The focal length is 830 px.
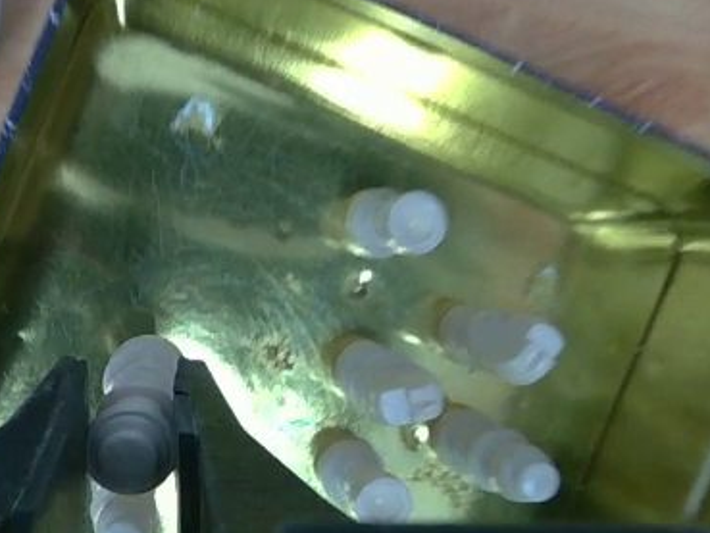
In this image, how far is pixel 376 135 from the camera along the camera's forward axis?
22.2 cm

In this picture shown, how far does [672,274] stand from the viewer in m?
0.241

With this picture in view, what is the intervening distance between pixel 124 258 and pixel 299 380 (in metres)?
0.056

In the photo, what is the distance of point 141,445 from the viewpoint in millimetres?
126

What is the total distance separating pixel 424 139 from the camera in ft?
0.741

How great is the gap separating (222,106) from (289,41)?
2.3cm

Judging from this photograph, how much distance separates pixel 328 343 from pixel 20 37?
113 millimetres

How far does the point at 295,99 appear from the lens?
0.216m

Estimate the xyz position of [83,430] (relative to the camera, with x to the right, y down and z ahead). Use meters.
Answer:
(-0.038, 0.023, 0.111)

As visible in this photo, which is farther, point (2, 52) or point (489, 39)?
point (489, 39)

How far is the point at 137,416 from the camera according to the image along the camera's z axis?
0.129 metres

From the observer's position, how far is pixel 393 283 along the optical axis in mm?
225

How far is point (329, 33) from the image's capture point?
0.195m

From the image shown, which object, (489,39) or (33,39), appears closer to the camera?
(33,39)

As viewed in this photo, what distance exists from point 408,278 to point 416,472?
52 millimetres

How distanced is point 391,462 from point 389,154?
81 millimetres

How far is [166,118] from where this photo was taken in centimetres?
20.7

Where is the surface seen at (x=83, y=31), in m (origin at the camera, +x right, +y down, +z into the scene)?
(-0.067, -0.058, 0.196)

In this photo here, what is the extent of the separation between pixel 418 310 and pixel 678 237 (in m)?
0.071

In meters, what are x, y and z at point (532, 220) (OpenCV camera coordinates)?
(0.045, -0.012, 0.235)

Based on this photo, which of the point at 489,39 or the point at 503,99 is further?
the point at 489,39
